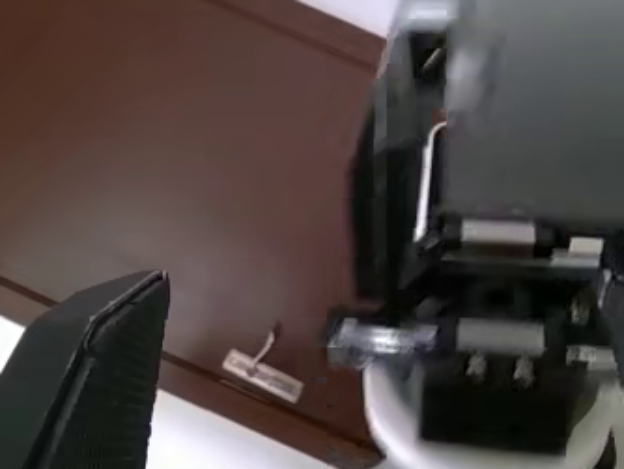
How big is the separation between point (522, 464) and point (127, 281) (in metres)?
0.129

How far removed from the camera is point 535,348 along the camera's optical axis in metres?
0.145

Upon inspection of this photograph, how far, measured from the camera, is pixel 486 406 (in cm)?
16.6

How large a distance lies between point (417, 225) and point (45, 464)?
0.102 metres

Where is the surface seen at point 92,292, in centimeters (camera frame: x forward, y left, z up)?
(9.2, 2.7, -0.7)

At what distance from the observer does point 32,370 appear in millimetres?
72

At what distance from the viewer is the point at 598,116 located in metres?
0.102

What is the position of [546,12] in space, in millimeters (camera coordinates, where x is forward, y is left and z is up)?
(95, -31, 29)

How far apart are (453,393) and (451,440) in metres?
0.025

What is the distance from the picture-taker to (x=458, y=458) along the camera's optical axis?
7.41 inches

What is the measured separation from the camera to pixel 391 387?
0.176 meters

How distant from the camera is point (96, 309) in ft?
0.277

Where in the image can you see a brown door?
[103,154]

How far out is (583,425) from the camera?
0.179 m
